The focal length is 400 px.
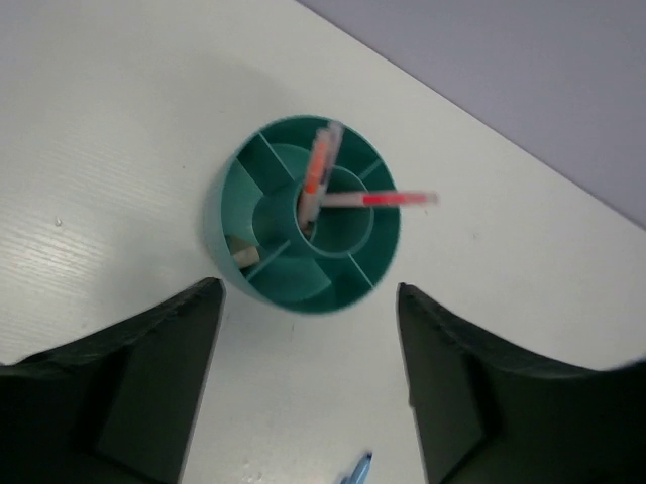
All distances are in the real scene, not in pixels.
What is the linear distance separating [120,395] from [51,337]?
0.897 ft

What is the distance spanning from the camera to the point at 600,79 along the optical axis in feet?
1.284

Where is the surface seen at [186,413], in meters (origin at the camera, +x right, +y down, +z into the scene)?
(-0.041, 0.050, 0.117)

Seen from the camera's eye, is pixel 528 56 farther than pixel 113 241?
Yes

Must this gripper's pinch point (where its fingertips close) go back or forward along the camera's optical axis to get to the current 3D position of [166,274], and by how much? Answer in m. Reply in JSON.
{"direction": "forward", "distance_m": 0.183}

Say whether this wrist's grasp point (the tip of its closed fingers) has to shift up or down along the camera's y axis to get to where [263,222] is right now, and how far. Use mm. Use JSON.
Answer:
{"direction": "up", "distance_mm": 35}

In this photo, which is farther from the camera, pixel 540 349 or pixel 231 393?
pixel 540 349

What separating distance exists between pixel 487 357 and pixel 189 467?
339mm

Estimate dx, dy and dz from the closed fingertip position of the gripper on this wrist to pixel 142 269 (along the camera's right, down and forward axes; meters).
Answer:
(-0.142, 0.003, 0.175)

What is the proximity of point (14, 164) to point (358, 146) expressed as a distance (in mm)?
259

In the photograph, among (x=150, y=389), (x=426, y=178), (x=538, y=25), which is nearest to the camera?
(x=150, y=389)

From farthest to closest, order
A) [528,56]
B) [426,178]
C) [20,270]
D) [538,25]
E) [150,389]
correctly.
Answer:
[426,178], [528,56], [538,25], [20,270], [150,389]

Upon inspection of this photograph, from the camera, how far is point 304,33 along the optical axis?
0.399m

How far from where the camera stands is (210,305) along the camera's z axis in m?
0.142

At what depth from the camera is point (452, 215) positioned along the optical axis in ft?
1.566

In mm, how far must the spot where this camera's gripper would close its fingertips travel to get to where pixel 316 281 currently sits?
217

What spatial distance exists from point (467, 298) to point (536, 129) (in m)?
0.233

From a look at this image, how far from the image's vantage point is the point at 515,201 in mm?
528

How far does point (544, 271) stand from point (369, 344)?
0.298 metres

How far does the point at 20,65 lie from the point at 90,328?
205mm

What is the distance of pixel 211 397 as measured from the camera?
34.4 cm

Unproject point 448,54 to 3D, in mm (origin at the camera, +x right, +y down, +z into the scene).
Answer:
(133, -202, 418)

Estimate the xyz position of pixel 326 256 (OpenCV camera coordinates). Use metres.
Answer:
(0.002, 0.008, 0.271)

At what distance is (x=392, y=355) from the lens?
43.0 centimetres

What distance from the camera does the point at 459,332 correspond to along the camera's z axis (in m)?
0.095

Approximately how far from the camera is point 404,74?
1.489 ft

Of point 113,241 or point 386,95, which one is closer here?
point 113,241
